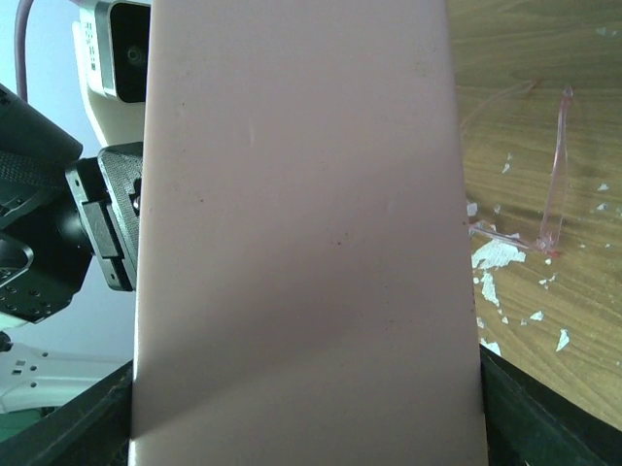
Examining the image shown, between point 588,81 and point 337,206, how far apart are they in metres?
0.323

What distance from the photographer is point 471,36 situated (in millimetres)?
432

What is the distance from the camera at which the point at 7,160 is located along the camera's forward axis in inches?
7.82

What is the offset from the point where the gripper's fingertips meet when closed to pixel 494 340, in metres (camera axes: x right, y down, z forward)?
(0.144, 0.051, 0.205)

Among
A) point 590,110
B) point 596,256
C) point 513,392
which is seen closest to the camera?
point 513,392

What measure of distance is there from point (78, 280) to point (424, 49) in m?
0.267

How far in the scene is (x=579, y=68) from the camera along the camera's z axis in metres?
0.308

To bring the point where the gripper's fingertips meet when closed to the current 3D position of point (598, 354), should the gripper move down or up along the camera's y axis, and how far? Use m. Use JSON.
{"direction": "down", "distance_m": 0.044}

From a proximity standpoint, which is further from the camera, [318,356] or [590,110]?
[590,110]

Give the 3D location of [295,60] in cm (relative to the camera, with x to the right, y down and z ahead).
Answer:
(-0.4, -4.1, 8.9)

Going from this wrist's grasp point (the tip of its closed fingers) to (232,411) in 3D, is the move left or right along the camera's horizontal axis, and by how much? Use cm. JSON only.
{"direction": "left", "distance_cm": 1.7}

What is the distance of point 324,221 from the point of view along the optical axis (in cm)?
8.4

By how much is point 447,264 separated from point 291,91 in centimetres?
5.3

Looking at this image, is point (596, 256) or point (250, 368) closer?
point (250, 368)

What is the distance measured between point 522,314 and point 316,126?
27.0cm

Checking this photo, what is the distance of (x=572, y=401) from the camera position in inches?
9.57

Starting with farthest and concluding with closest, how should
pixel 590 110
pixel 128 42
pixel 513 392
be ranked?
pixel 590 110 → pixel 128 42 → pixel 513 392

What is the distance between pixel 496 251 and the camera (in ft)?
1.061

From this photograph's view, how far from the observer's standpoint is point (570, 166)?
11.43 inches

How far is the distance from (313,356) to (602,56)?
1.161ft

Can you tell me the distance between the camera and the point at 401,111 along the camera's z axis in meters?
0.090

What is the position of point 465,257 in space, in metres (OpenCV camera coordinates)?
(0.034, 0.005, 0.084)

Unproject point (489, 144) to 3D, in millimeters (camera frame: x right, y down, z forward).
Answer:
(170, -87, 365)

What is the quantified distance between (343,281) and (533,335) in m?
0.256

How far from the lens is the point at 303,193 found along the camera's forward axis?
0.084 m

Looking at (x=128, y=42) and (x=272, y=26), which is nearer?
(x=272, y=26)

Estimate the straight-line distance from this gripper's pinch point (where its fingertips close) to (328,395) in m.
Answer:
0.018
